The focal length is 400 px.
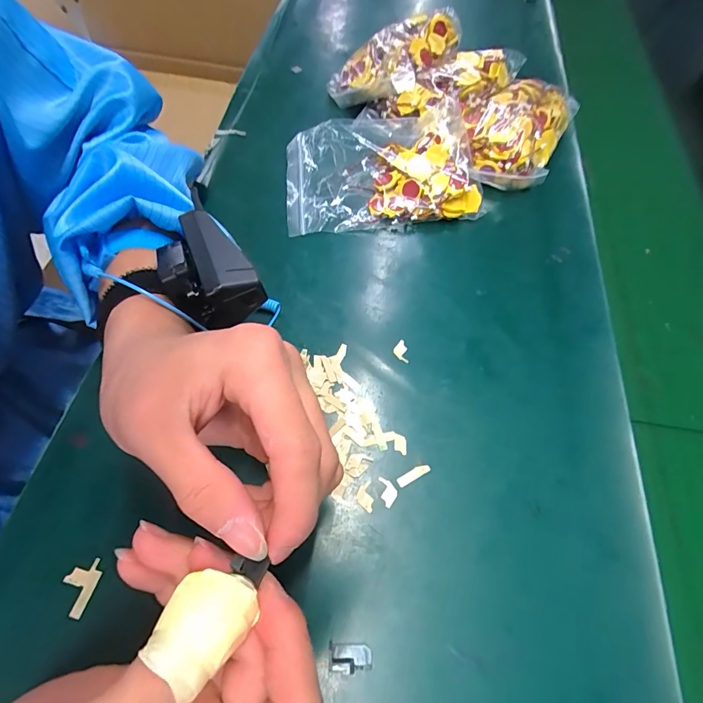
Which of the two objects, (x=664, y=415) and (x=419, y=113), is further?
(x=419, y=113)

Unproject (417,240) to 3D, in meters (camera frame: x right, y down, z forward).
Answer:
(0.057, -0.095, 0.348)

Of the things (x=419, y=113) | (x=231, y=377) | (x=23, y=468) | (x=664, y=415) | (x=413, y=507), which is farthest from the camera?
(x=419, y=113)

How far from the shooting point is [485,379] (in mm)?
282

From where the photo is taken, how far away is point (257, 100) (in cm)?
43.1

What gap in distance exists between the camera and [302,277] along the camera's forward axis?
0.322 metres

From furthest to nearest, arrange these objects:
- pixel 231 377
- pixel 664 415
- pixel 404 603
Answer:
pixel 664 415 > pixel 404 603 > pixel 231 377

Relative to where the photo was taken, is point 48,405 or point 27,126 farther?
point 48,405

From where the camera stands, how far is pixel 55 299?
0.438 m

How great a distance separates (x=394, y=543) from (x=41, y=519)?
0.204 meters

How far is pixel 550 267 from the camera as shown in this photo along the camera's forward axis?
0.334 meters

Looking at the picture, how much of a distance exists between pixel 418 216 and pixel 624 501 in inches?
9.91

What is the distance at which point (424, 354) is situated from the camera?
0.287 m

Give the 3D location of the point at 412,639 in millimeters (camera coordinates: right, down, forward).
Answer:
(31, 148, 208)

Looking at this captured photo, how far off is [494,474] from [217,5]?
3.718 feet

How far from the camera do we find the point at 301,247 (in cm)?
33.5

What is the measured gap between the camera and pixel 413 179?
34.6 centimetres

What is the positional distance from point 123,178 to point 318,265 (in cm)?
14.3

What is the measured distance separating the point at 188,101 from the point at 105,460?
2.341 feet

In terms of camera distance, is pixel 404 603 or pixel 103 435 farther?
pixel 103 435

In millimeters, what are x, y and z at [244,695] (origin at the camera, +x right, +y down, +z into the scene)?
(-37, 119, 140)

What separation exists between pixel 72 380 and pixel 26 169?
209 millimetres

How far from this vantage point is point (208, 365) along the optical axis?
160mm
